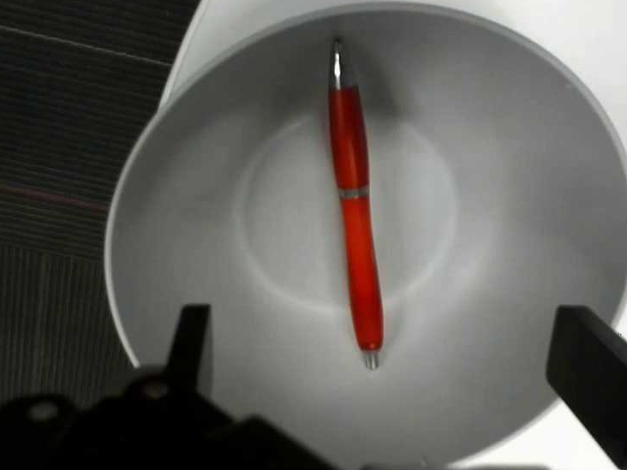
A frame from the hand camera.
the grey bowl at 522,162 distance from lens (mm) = 241
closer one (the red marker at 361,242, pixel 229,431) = pixel 229,431
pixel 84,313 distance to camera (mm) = 1057
